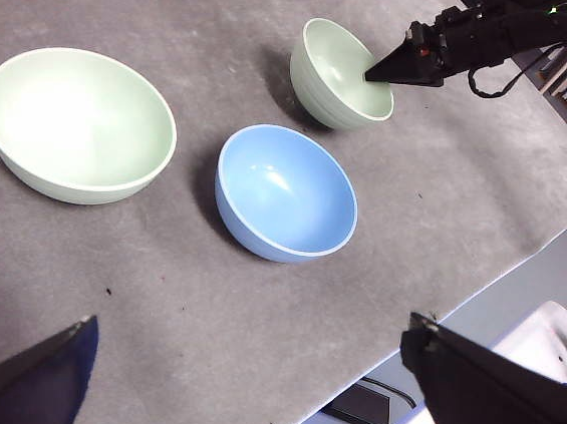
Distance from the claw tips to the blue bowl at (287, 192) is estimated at 331 mm.
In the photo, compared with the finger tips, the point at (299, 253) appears higher.
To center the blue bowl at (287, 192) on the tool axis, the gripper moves 34 mm right and 45 mm down.
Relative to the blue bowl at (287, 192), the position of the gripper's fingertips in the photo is lower.
